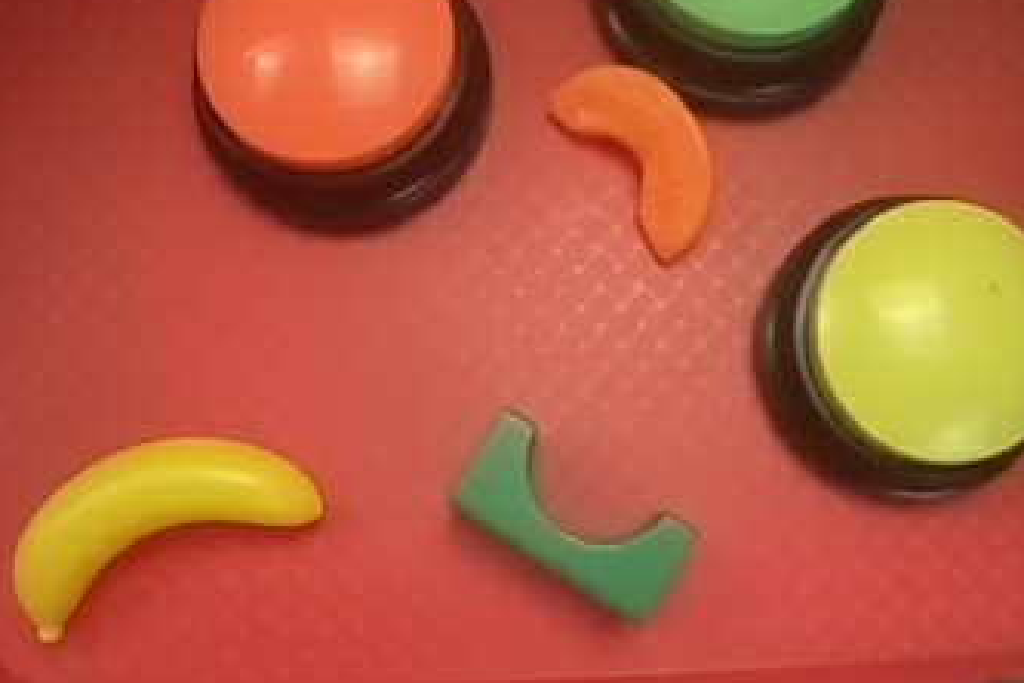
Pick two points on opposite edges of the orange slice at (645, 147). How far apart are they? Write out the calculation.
Physical size ≈ 5.5 cm
Edges: (587, 68), (702, 224)
Size in the image = √((702 - 587)² + (224 - 68)²) = 194 px
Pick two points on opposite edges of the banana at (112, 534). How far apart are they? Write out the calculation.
Physical size ≈ 8.1 cm
Edges: (14, 580), (282, 456)
Size in the image = √((282 - 14)² + (580 - 456)²) = 295 px
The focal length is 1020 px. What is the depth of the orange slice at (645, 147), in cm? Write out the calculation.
Distance from the camera = focal length × physical size / size in the image = 1020 × 5.5 / 194 = 28.9 cm
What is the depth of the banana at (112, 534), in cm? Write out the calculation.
Distance from the camera = focal length × physical size / size in the image = 1020 × 8.1 / 295 = 28.0 cm
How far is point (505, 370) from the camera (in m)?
0.293
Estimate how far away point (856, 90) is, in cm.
30.0
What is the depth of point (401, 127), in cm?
26.3
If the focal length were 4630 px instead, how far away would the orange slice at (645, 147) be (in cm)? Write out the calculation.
Distance from the camera = focal length × physical size / size in the image = 4630 × 5.5 / 194 = 131.3 cm
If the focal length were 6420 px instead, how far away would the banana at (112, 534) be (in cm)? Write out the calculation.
Distance from the camera = focal length × physical size / size in the image = 6420 × 8.1 / 295 = 176.3 cm
